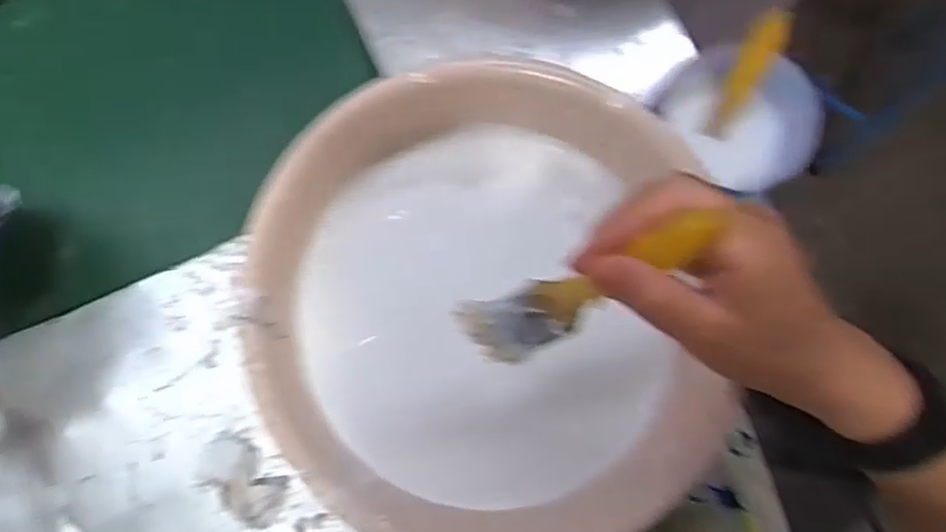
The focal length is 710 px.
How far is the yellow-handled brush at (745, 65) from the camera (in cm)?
47.7
